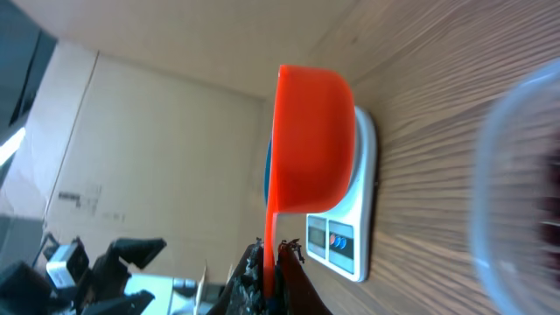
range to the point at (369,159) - 33.1 centimetres
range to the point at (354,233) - 32.5 centimetres
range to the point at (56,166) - 99.6 centimetres
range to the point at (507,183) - 13.3 centimetres
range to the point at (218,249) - 115.0 centimetres
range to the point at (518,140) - 13.2 centimetres
